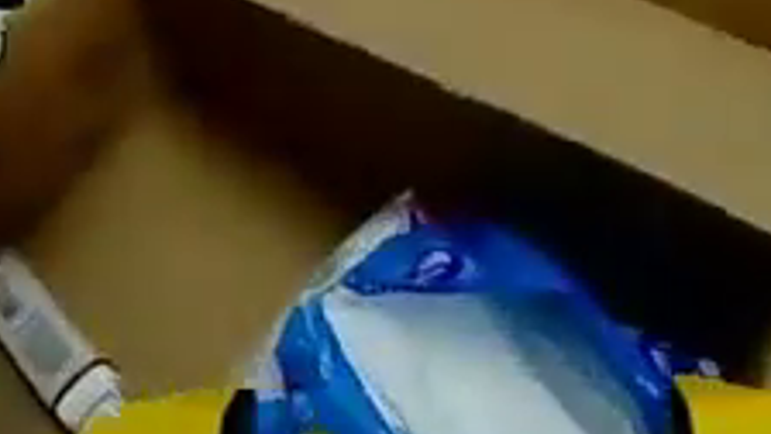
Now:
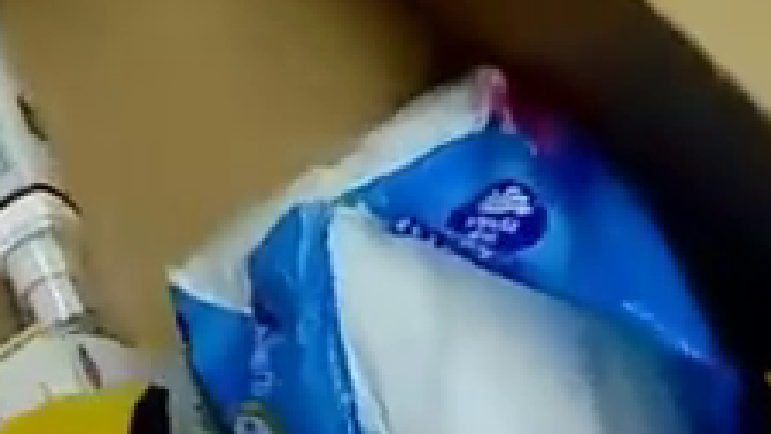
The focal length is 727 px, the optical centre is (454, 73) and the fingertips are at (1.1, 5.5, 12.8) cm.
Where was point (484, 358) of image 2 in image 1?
[447, 357]
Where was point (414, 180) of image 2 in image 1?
[371, 266]
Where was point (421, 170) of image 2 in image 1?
[374, 259]
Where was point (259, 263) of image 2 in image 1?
[282, 348]
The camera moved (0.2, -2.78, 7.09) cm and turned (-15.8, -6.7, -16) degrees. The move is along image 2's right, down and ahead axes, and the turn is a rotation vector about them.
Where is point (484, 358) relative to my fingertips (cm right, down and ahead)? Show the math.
Match in image 1: (447, 357)
Lens distortion: significant, but it mostly cancels in the depth
With the camera's turn undone = (447, 357) rotated by (15.8, 6.7, 16) degrees = (483, 145)
Shift in y = 145 - 358 = -213 px
Pixels from centre = 145 - 73 = 72 px
Depth = (focal length * move down - pixels from centre * move ahead) / shift = (727 * (-2.78) - 72 * 7.09) / (-213) = (-2021.06 - 510.48) / (-213) = -2531.54 / (-213) = 11.9 cm
Right of the camera ≈ 0.5 cm
Down from the camera ≈ 4.9 cm
Offset = (right, down, depth) - fingertips = (0.5, 4.9, 11.9) - (1.1, 5.5, 12.8) = (-0.6, -0.6, -0.9) cm
Between the fingers? yes
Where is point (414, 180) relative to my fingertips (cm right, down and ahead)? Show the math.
Match in image 1: (371, 266)
Lens distortion: small
With the camera's turn undone = (371, 266) rotated by (15.8, 6.7, 16) degrees = (436, 45)
Shift in y = 45 - 180 = -135 px
Pixels from centre = 45 - 73 = -28 px
Depth = (focal length * move down - pixels from centre * move ahead) / shift = (727 * (-2.78) - (-28) * 7.09) / (-135) = (-2021.06 - (-198.52)) / (-135) = -1822.54 / (-135) = 13.5 cm
Right of the camera = (x - centre x) * depth / focal length = (414 - 454) * 13.5 / 727 = -0.7 cm
Down from the camera = (y - centre y) * depth / focal length = (180 - 73) * 13.5 / 727 = 2.0 cm
Offset = (right, down, depth) - fingertips = (-0.7, 2.0, 13.5) - (1.1, 5.5, 12.8) = (-1.8, -3.5, 0.7) cm
Between the fingers? no
